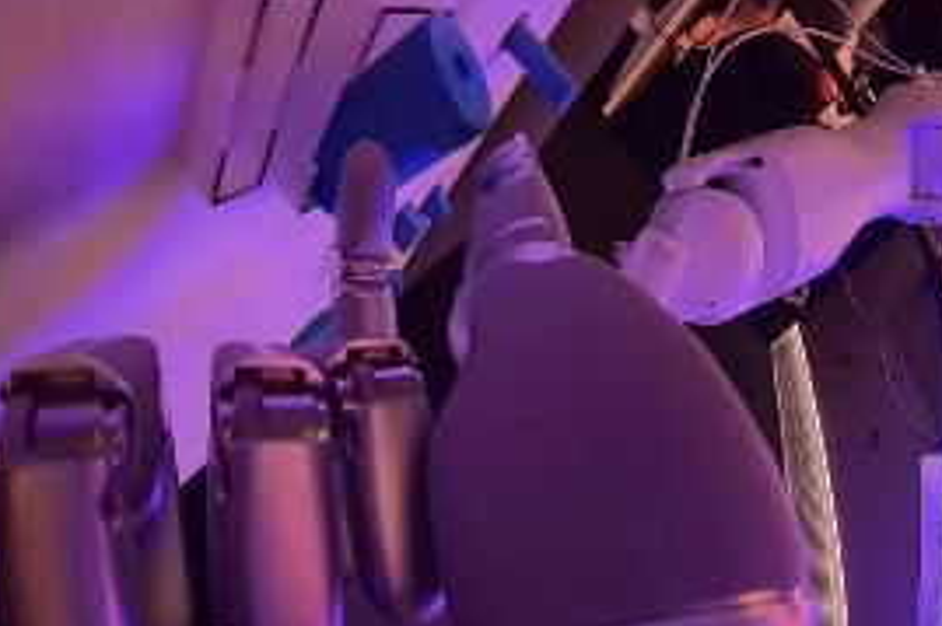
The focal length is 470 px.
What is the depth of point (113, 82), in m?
0.08
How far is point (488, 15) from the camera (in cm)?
19.3
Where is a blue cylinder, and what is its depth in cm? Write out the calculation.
Location: (421, 103)
Edges: (317, 173), (474, 61)
Apparent span = sqrt((474 - 317)^2 + (173 - 61)^2) = 193 px
True span: about 5.4 cm
Distance from the camera = focal length * true span / apparent span = 470 * 5.4 / 193 = 13.2 cm
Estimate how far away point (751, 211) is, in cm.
31.3
